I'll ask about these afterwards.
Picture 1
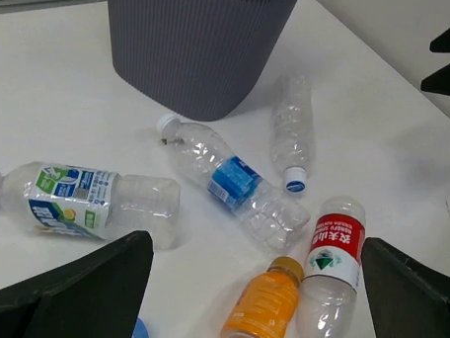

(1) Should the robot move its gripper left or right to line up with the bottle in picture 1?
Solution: right
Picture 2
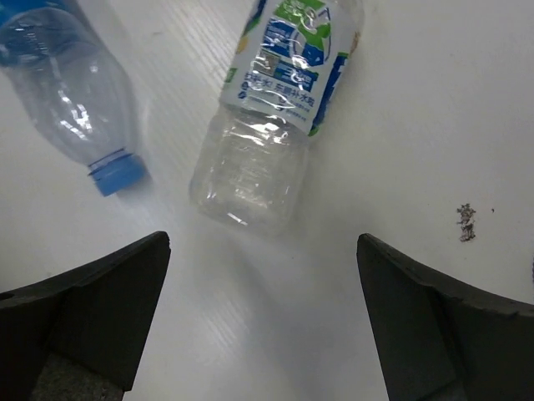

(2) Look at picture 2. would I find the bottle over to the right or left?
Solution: left
